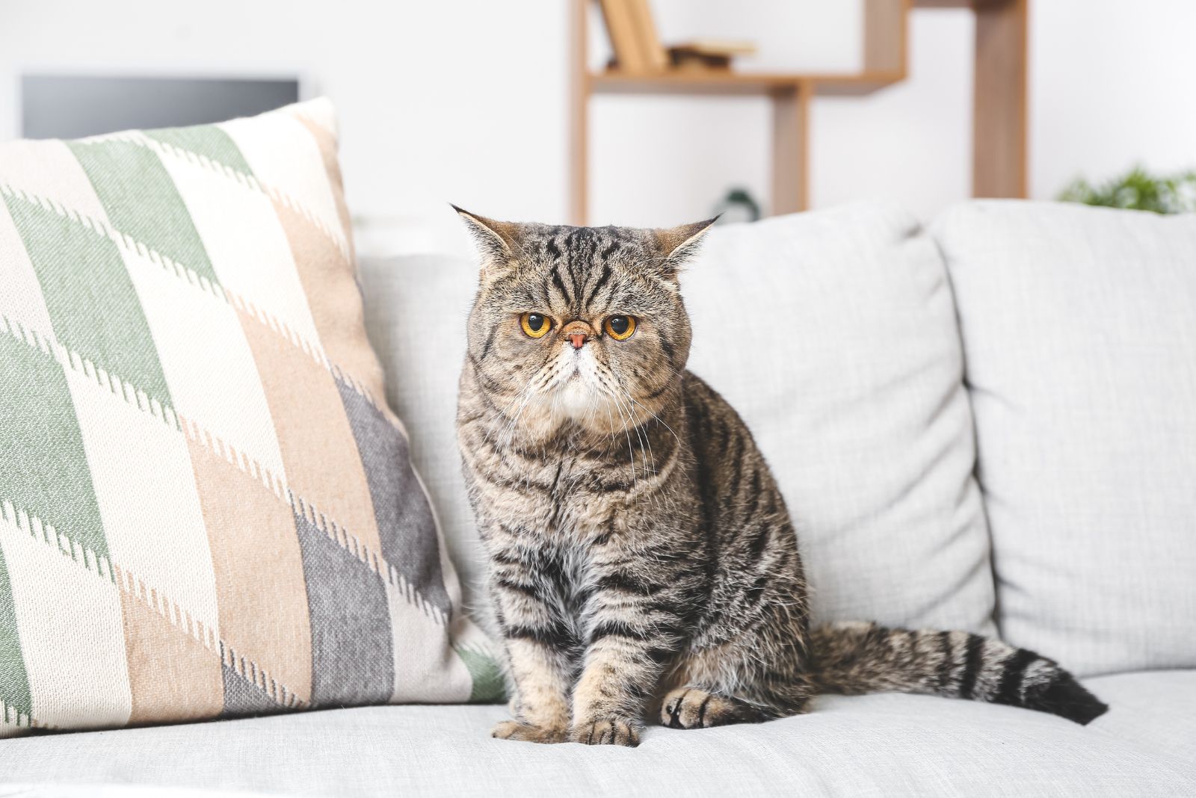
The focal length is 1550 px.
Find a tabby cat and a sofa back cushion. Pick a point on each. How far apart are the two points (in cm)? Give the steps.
Tabby cat: at (653, 514), depth ≈ 97.8 cm
Sofa back cushion: at (792, 382), depth ≈ 115.3 cm
Gap across the image ≈ 13.8 cm
Depth gap = 115.3 - 97.8 = 17.5 cm
Distance = √(gap across the image² + depth gap²) = √(13.8² + 17.5²) = 22.3 cm
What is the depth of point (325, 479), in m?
0.979
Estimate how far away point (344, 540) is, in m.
0.975
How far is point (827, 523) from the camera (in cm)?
113.9
